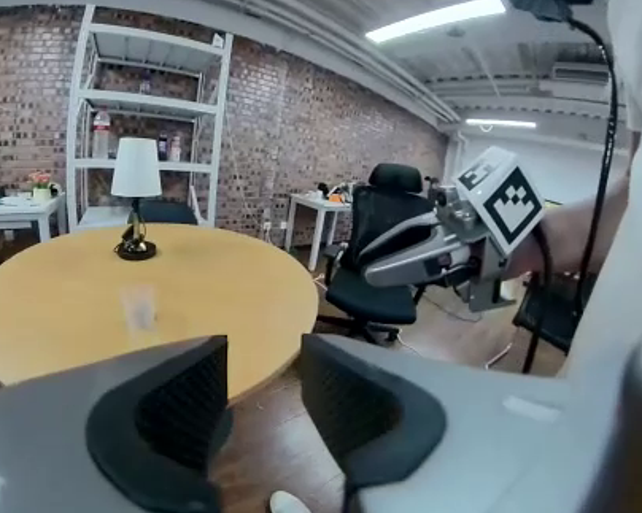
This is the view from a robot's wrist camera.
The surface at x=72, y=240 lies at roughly 0.6 m from the camera.
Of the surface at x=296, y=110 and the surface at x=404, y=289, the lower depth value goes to the surface at x=404, y=289.
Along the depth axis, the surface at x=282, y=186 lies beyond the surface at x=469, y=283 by 2.5 m.
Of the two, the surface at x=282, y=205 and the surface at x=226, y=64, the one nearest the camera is the surface at x=226, y=64.
